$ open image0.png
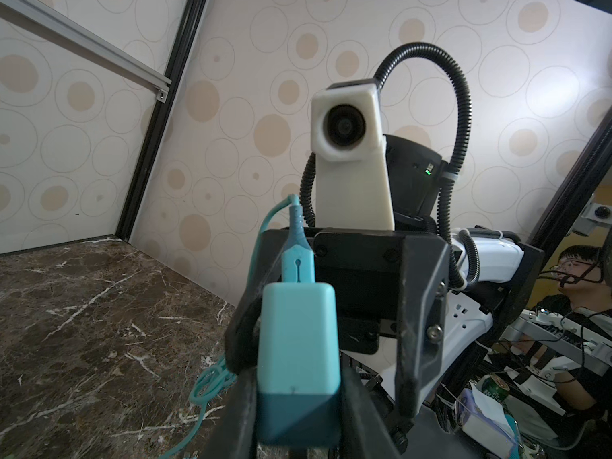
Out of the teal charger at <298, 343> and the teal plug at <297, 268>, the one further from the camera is the teal plug.
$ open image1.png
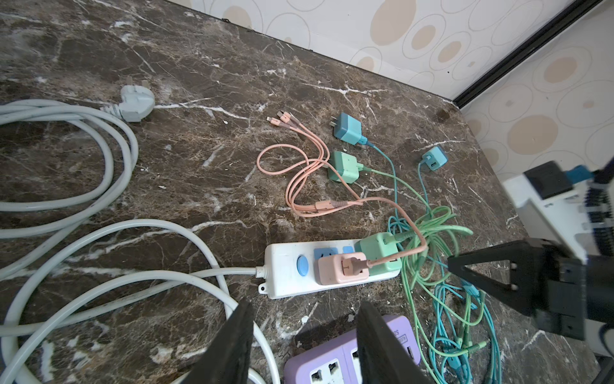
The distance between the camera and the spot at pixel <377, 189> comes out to 15.3 in.
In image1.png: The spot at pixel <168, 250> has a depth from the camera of 8.6 in.
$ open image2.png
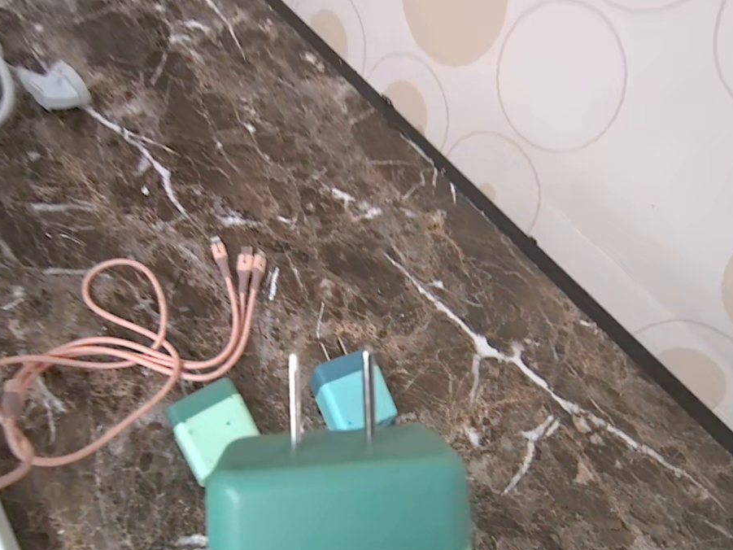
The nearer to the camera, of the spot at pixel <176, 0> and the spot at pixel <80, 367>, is the spot at pixel <80, 367>.
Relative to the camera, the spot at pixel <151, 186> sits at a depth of 16.2 in.
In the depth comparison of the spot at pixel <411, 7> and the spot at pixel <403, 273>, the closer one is the spot at pixel <403, 273>.
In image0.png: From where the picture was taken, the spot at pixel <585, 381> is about 43.5 in away.
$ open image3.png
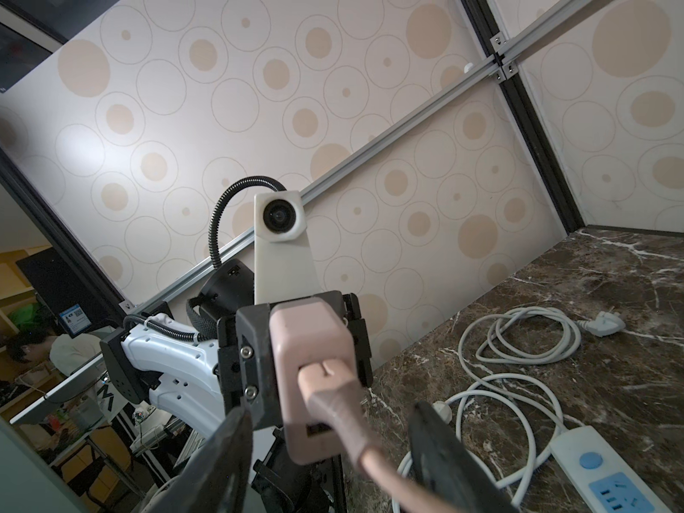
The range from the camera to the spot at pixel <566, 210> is 28.7 in.
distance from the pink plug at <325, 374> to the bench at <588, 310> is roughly 23.4 in
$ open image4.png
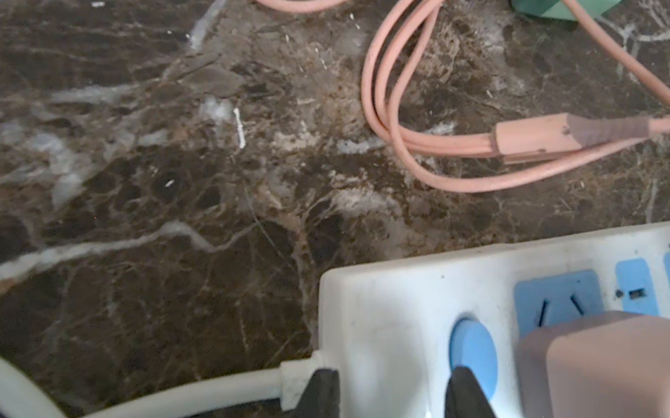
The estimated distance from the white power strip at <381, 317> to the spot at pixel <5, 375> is 3.4 in.
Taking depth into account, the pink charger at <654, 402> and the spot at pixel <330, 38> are 5.2 in apart.
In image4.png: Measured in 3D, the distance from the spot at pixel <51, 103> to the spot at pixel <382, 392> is 4.5 in.
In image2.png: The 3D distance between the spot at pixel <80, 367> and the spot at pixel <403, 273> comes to 9.1 in.
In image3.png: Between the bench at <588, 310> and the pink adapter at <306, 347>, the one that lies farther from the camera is the bench.
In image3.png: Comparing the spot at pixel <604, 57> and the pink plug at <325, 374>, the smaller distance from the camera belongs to the pink plug at <325, 374>.
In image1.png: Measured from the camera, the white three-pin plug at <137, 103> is 9.6 in away.
